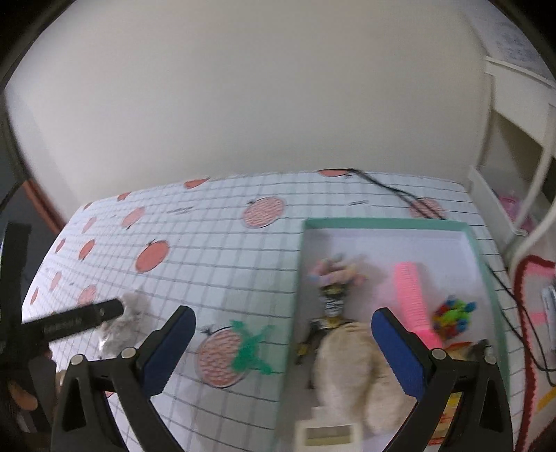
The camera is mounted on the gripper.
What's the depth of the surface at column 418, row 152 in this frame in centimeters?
roughly 31.8 cm

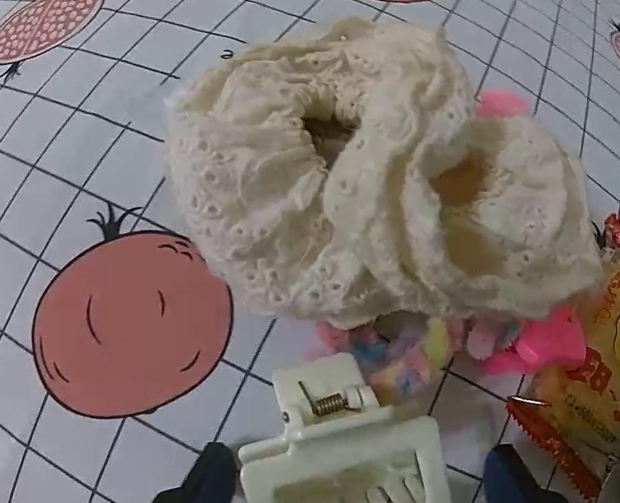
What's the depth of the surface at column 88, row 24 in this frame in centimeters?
roughly 16.4 cm

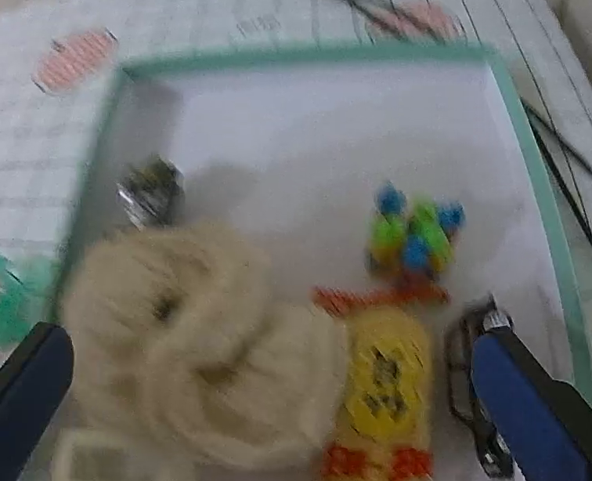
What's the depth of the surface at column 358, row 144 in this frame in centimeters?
roughly 26.8 cm

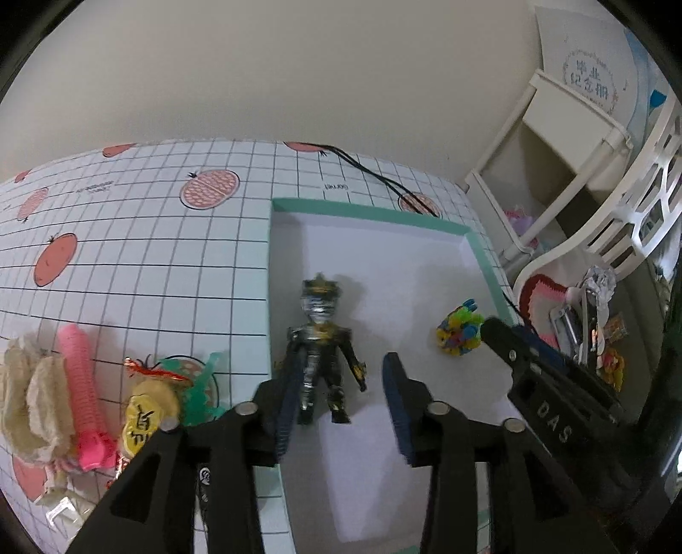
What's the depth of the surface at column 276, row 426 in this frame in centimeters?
roughly 6.8 cm

